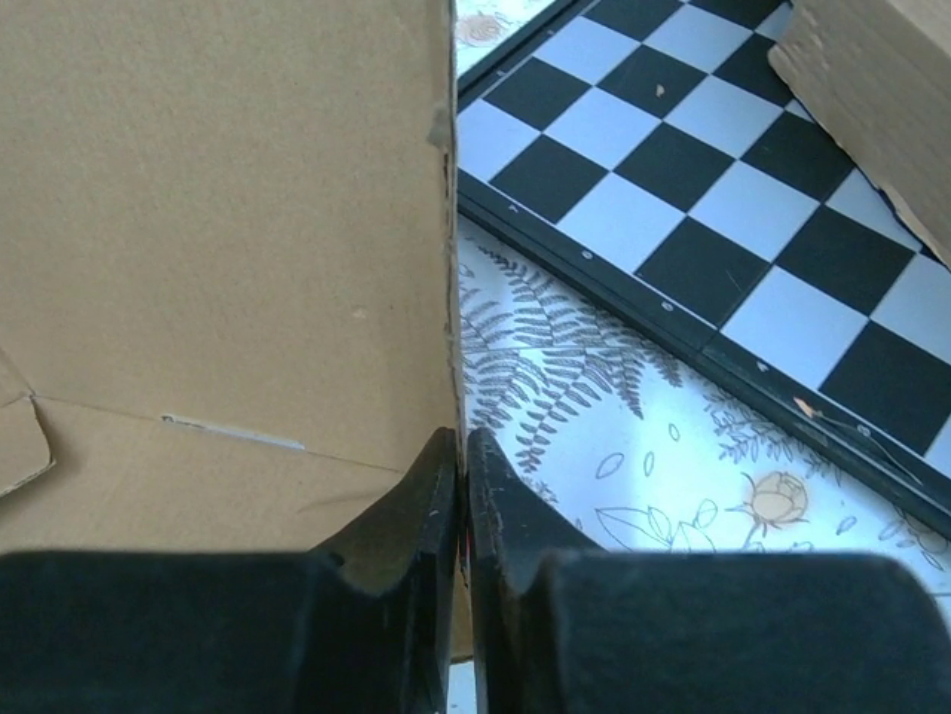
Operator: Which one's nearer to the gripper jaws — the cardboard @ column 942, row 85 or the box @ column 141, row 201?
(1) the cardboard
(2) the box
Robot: (2) the box
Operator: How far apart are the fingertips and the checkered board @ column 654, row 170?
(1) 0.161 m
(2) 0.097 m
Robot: (1) 0.161 m
